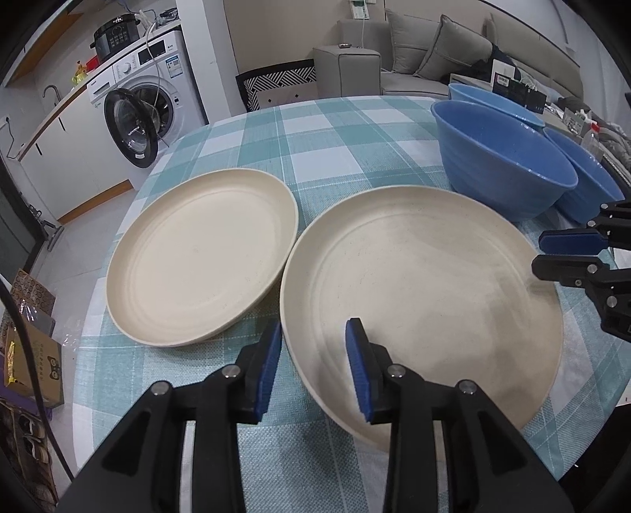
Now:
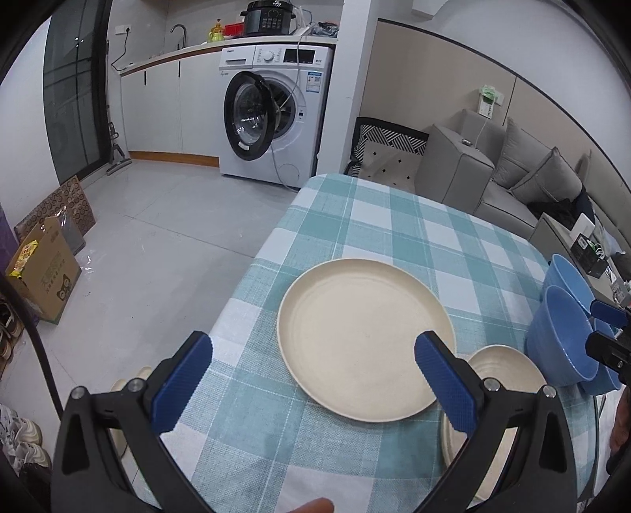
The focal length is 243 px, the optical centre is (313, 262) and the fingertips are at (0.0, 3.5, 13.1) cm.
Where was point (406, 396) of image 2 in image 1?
[243, 286]
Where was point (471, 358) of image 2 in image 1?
[322, 215]
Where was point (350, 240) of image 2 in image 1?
[195, 175]
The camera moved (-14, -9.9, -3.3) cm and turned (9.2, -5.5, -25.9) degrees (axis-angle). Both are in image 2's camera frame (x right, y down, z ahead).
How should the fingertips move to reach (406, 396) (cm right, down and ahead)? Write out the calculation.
Match in image 1: (243, 286)
Lens distortion: too large to triangulate
Depth ≈ 19.8 cm
Right of the camera ≈ 9.1 cm
Down from the camera ≈ 13.1 cm
From the fingertips = (right, down, depth) - fingertips = (9.1, 13.1, 19.8) - (0.0, 3.5, 13.1) = (9.1, 9.6, 6.7) cm
Would the fingertips close on that exact spot? no
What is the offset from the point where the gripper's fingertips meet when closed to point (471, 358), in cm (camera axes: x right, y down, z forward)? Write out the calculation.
Match in image 1: (322, 215)
Lens distortion: too large to triangulate
Depth ≈ 20.6 cm
Right of the camera ≈ 17.0 cm
Down from the camera ≈ 10.4 cm
From the fingertips = (right, down, depth) - fingertips = (17.0, 10.4, 20.6) - (0.0, 3.5, 13.1) = (17.0, 6.9, 7.5) cm
Would the fingertips close on that exact spot? no
